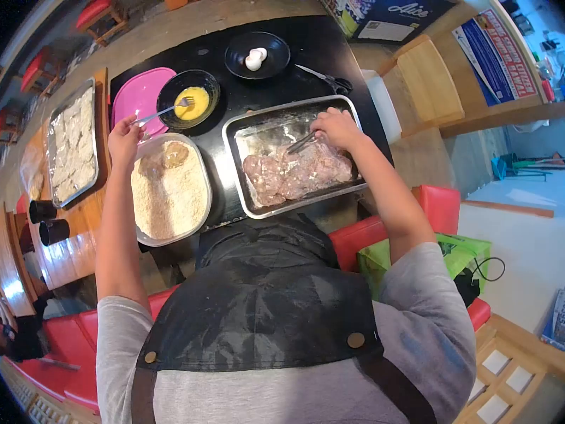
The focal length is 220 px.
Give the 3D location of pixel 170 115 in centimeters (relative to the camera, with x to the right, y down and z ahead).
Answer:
(-29.0, -24.6, 46.1)

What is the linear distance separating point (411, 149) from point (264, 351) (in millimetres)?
1597

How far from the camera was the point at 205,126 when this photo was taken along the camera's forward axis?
515 mm

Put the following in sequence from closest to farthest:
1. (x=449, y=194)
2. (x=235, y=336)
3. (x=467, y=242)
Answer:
(x=235, y=336)
(x=467, y=242)
(x=449, y=194)

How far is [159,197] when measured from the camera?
0.463 m

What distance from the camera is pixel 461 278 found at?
0.440 meters

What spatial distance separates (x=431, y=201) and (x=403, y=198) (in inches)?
29.43

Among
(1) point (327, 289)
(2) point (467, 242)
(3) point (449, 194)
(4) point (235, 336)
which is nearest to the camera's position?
(4) point (235, 336)

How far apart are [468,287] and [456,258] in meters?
0.102

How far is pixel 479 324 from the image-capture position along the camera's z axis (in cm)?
37.3

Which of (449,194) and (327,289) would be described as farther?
(449,194)

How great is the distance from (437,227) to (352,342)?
3.170ft

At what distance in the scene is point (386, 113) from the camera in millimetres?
805

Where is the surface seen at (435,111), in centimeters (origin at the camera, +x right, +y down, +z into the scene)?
(57.1, -38.4, 59.8)

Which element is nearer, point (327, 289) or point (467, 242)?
point (327, 289)

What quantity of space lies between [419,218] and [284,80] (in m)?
0.486

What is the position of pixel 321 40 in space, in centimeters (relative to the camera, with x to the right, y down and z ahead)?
(11.8, -54.3, 51.4)

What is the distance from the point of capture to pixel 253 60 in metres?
0.463

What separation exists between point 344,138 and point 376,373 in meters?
0.396

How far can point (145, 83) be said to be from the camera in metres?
0.447

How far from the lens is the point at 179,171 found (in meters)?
0.459

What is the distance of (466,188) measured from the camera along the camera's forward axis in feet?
4.516
